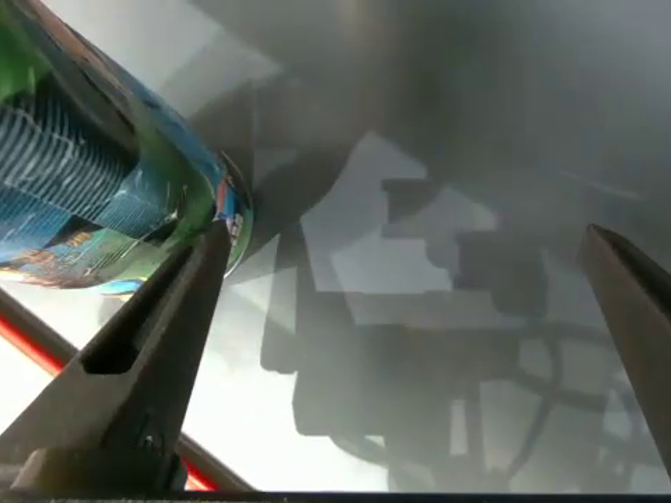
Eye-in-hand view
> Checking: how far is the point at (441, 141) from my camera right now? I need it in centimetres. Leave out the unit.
19.3
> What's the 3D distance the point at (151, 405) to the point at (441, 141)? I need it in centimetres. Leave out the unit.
15.4
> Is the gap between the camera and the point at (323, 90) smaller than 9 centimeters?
no
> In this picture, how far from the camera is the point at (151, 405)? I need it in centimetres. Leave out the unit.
8.1
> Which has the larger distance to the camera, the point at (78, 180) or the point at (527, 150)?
point at (527, 150)
